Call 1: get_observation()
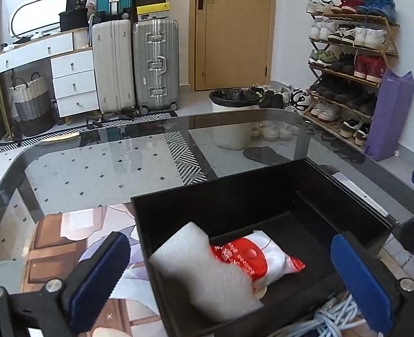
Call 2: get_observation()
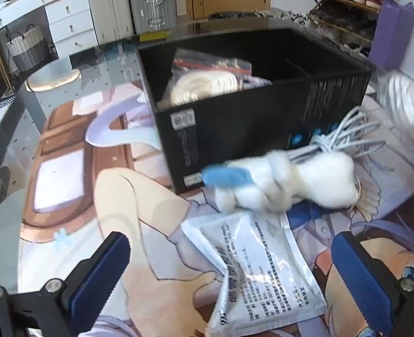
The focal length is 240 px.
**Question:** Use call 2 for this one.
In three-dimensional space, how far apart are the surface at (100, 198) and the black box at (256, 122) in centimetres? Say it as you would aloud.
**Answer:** Thirteen centimetres

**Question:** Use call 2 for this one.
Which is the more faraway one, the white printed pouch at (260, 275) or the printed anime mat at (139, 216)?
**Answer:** The printed anime mat

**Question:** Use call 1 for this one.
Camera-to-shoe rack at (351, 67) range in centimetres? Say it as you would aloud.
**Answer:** One hundred twenty-eight centimetres

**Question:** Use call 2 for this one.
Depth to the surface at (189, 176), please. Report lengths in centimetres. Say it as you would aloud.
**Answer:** Sixteen centimetres

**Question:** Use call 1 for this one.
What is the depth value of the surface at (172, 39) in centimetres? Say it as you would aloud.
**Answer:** One hundred fifty-eight centimetres

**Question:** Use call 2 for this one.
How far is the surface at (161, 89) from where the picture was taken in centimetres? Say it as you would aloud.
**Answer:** Twenty-three centimetres

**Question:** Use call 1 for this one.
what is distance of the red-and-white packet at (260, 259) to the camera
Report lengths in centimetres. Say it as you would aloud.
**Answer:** Eighteen centimetres

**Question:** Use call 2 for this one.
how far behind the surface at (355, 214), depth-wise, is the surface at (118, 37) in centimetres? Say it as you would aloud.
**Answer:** One hundred forty-two centimetres

